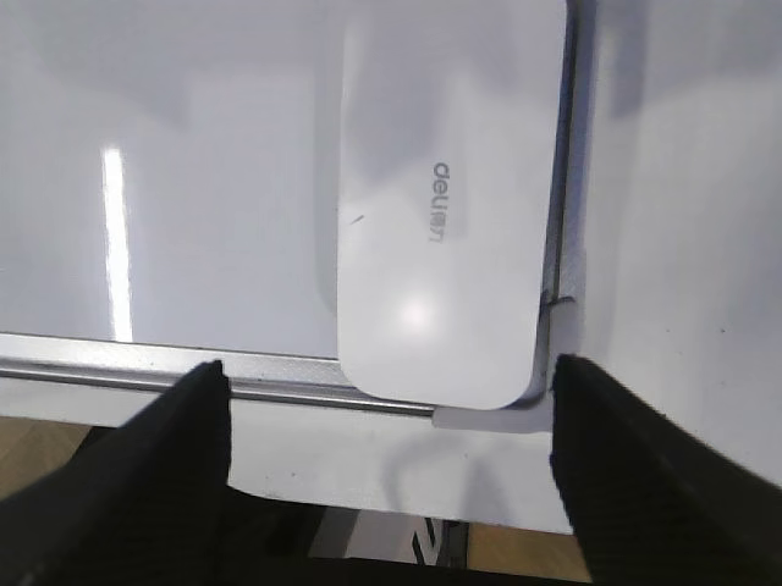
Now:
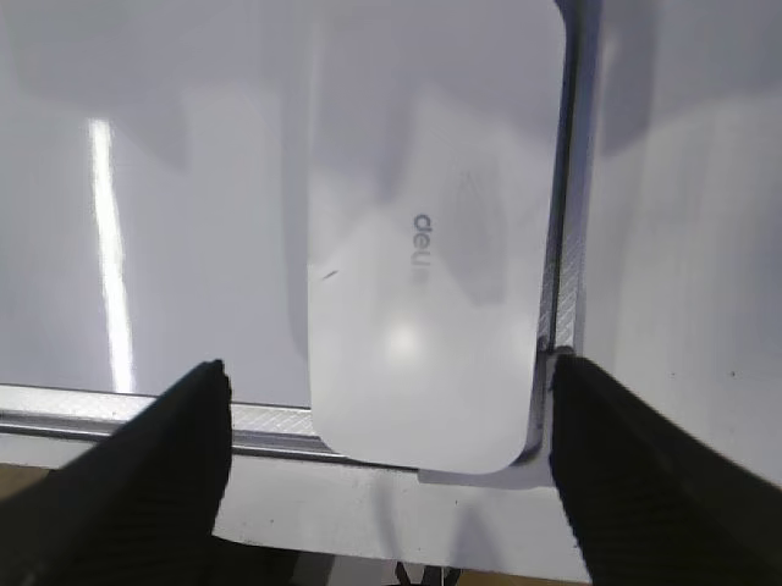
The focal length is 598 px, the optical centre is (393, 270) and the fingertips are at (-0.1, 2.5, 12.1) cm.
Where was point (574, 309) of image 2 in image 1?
[576, 262]
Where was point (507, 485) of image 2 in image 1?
[514, 430]
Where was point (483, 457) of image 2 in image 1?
[492, 389]
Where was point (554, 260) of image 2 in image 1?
[557, 217]
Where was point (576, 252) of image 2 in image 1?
[577, 209]
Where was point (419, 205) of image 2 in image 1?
[438, 155]
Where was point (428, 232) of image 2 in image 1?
[446, 179]
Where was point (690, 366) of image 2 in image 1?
[684, 321]
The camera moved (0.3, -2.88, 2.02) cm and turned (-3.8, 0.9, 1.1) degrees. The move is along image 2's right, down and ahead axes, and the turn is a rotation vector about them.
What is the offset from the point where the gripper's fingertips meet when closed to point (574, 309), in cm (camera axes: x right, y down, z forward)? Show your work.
Match in image 1: (576, 262)
Lens distortion: small
Corrected for the turn = (576, 262) rotated by (3.8, -0.9, -1.1) degrees = (566, 219)
Shift in y = 219 - 309 = -90 px
Pixels from centre = 219 - 270 = -51 px
Depth = (focal length * move down - pixels from centre * move ahead) / shift = (598 * (-2.88) - (-51) * 2.02) / (-90) = (-1722.24 - (-103.02)) / (-90) = -1619.22 / (-90) = 18.0 cm
Right of the camera = (x - centre x) * depth / focal length = (574 - 393) * 18.0 / 598 = 5.4 cm
Down from the camera = (y - centre y) * depth / focal length = (309 - 270) * 18.0 / 598 = 1.2 cm
Offset = (right, down, depth) - fingertips = (5.4, 1.2, 18.0) - (-0.1, 2.5, 12.1) = (5.5, -1.3, 5.9) cm
Between the fingers? no
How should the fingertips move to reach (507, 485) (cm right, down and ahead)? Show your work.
Match in image 1: (514, 430)
Lens distortion: small
Corrected for the turn = (514, 430) rotated by (3.8, -0.9, -1.1) degrees = (505, 386)
Shift in y = 386 - 485 = -99 px
Pixels from centre = 386 - 270 = 116 px
Depth = (focal length * move down - pixels from centre * move ahead) / shift = (598 * (-2.88) - 116 * 2.02) / (-99) = (-1722.24 - 234.32) / (-99) = -1956.56 / (-99) = 19.8 cm
Right of the camera = (x - centre x) * depth / focal length = (507 - 393) * 19.8 / 598 = 3.8 cm
Down from the camera = (y - centre y) * depth / focal length = (485 - 270) * 19.8 / 598 = 7.1 cm
Offset = (right, down, depth) - fingertips = (3.8, 7.1, 19.8) - (-0.1, 2.5, 12.1) = (3.9, 4.6, 7.7) cm
Between the fingers? no
